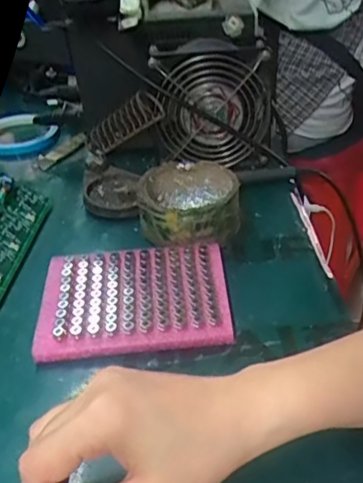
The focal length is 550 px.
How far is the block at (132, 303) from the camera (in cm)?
41.8
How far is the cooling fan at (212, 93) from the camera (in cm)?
54.5
